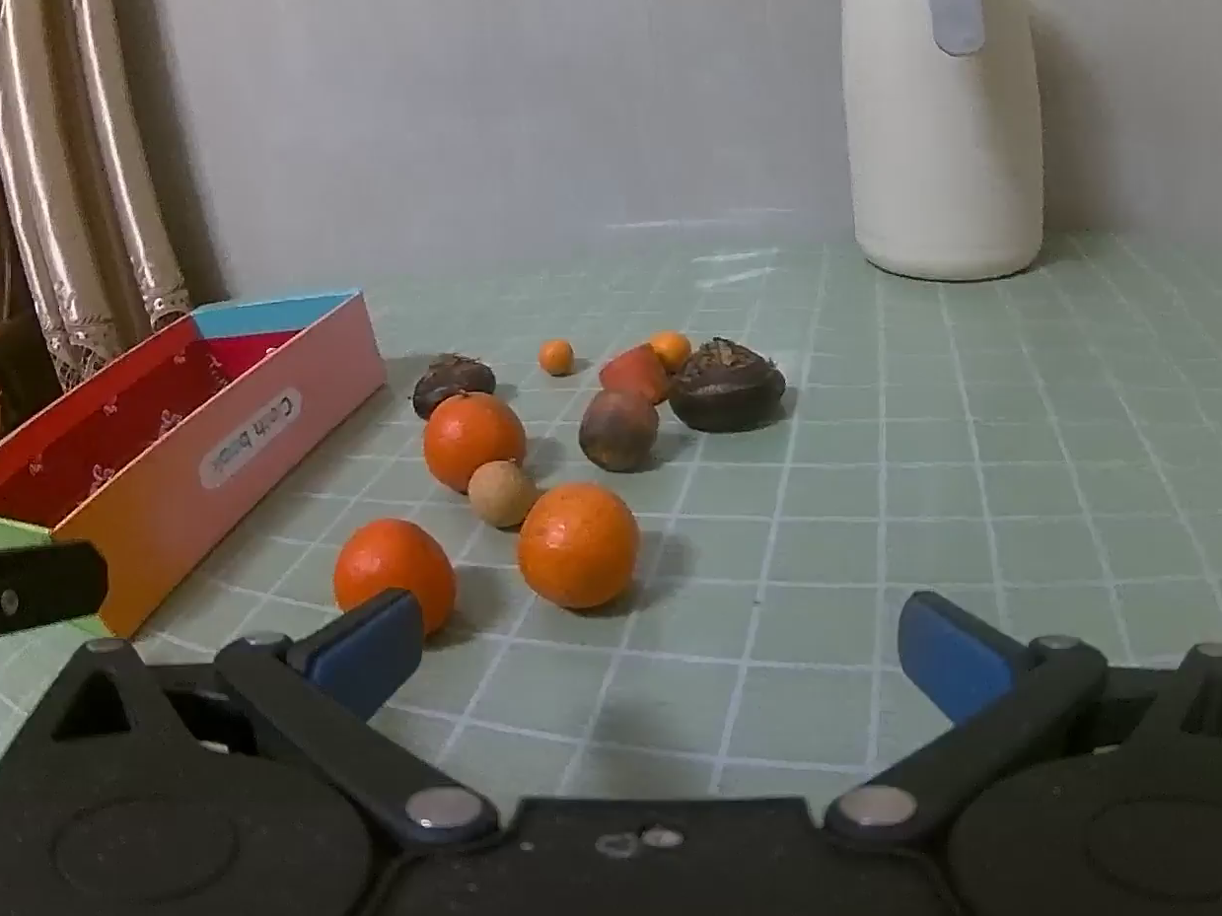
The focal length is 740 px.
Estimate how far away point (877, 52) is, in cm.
37.1
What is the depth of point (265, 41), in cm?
59.5
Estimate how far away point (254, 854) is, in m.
0.045
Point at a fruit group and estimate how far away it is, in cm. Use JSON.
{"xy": [580, 529], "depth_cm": 20.8}
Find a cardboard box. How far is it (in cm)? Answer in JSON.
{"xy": [147, 462], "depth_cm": 24.2}
